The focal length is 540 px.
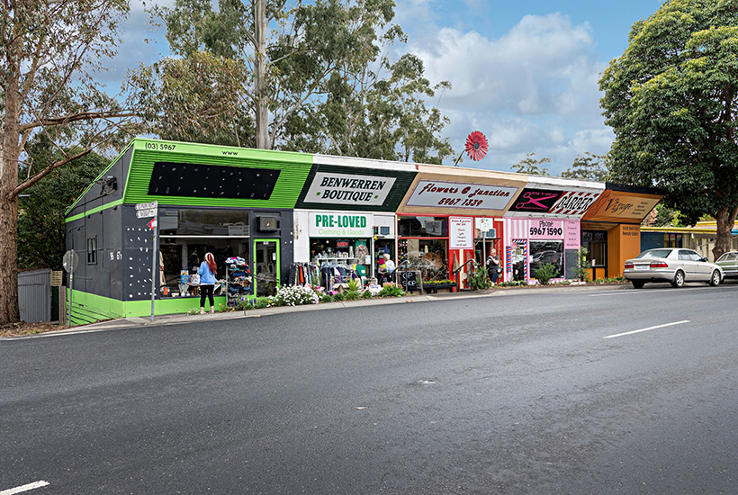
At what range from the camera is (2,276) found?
17703 mm

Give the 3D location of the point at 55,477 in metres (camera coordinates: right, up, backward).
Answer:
(-2.36, -1.73, -4.04)

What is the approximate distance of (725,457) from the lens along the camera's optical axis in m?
4.33

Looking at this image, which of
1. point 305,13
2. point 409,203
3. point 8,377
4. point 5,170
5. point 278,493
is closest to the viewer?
point 278,493

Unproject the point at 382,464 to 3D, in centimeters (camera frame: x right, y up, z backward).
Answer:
(11, -169, -419)

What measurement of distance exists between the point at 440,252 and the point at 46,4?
16133 millimetres

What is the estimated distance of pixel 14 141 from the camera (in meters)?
17.6

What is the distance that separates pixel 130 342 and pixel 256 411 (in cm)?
601

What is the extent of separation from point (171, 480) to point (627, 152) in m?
29.3

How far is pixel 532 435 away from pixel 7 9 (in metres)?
17.9

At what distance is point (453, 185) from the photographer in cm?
2248

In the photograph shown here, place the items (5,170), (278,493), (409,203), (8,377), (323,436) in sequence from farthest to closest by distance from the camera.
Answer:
(409,203)
(5,170)
(8,377)
(323,436)
(278,493)

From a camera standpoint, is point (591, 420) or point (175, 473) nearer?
point (175, 473)

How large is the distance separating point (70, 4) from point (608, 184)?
79.8 feet

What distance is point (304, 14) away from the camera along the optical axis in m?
26.1

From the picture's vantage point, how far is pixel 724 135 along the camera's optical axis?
26156 millimetres

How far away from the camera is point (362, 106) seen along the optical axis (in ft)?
116

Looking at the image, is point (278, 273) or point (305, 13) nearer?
point (278, 273)

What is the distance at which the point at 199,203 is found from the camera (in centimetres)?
1734

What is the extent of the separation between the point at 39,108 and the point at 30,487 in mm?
18995

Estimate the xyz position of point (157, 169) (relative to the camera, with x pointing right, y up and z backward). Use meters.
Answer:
(-6.36, 2.34, -16.14)

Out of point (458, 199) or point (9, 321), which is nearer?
point (9, 321)

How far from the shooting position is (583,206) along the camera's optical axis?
27594 millimetres
